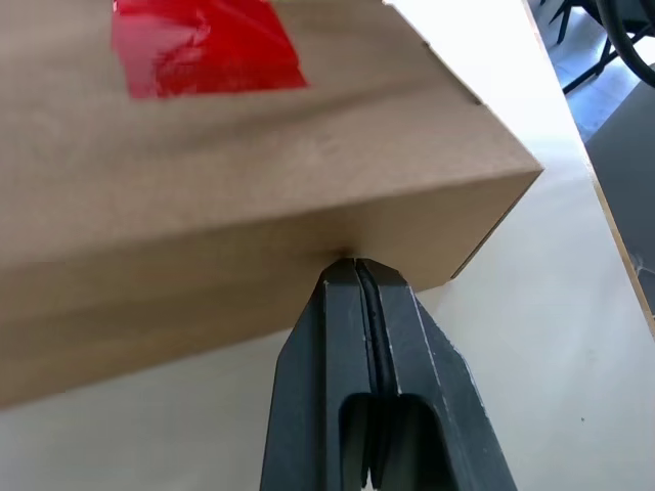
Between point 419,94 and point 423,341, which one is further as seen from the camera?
point 419,94

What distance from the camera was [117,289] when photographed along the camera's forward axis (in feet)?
0.245

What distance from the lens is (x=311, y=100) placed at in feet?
0.328

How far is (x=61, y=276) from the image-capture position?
67 mm

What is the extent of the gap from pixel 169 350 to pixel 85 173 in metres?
0.050

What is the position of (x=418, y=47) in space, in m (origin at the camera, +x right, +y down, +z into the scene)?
(0.029, -0.065, 0.129)

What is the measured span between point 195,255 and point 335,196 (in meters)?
0.029

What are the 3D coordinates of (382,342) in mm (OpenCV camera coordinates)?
(9, 15, 64)

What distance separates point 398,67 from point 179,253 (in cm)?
8.7

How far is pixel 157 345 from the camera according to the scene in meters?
0.099

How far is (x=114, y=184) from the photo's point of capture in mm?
73

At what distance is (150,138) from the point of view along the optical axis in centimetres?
8.2

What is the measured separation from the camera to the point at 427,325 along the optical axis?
6.8 cm

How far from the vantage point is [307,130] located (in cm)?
9.3

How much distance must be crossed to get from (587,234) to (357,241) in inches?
5.92

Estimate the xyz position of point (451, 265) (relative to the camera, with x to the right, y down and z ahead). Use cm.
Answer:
(4.1, 0.6, 13.4)

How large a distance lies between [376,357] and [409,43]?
4.27 inches

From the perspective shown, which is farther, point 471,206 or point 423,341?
point 471,206

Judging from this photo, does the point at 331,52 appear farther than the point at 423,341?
Yes

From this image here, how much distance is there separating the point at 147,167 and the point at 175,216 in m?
0.014

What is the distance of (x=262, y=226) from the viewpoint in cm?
7.6
